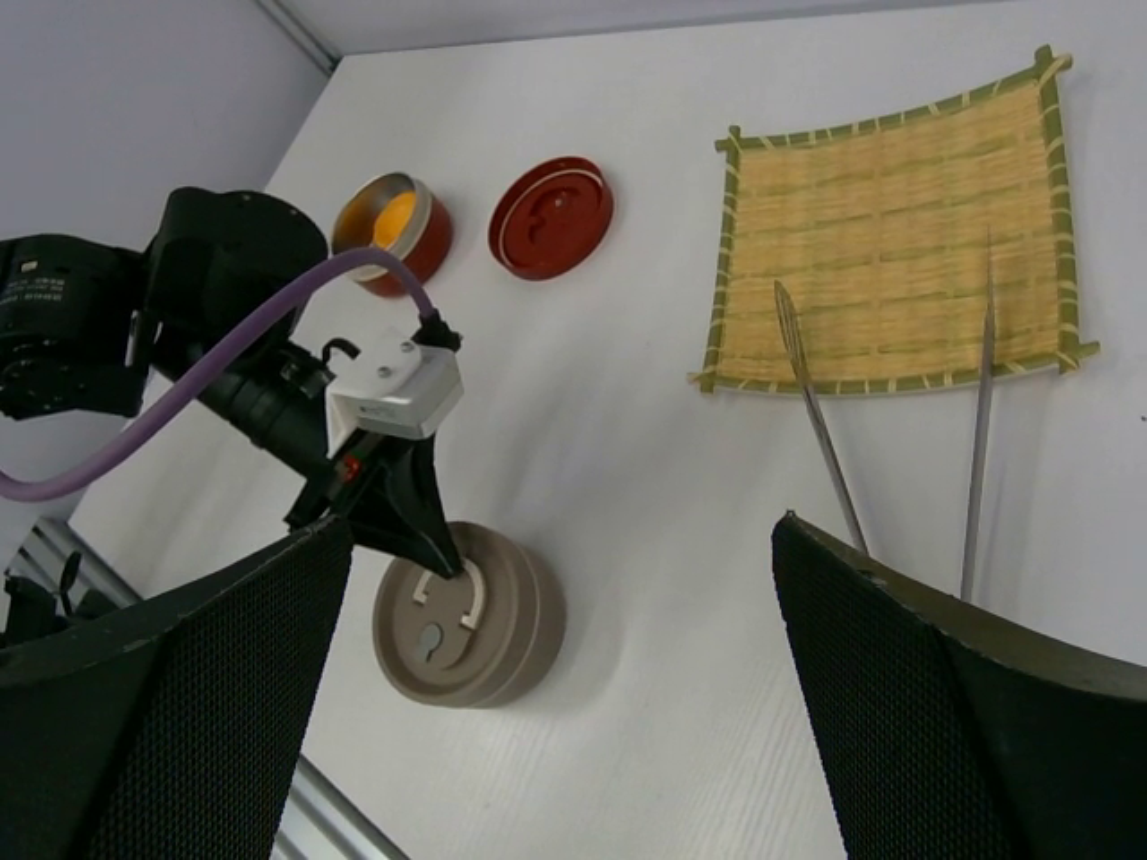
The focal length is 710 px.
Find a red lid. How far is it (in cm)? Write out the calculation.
Pixel: (551, 219)
Edges: (506, 265), (599, 171)
Apparent size = √((599 − 506)² + (265 − 171)²) = 132 px
True size ≈ 11.3 cm
Distance from the camera = focal length × true size ÷ apparent size = 710 × 11.3 ÷ 132 = 60.8 cm
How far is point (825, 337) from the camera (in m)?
0.449
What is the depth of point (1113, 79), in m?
0.424
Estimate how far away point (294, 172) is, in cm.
89.1
